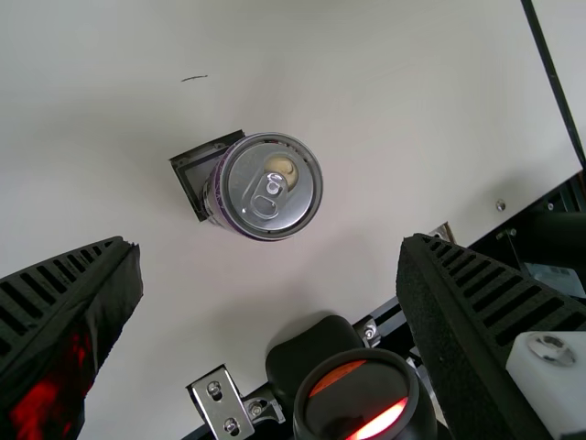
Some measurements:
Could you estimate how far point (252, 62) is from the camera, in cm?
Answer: 32.9
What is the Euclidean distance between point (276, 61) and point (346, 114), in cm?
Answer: 8.4
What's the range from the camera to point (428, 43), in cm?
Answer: 38.7
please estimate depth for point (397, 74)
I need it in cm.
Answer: 37.6
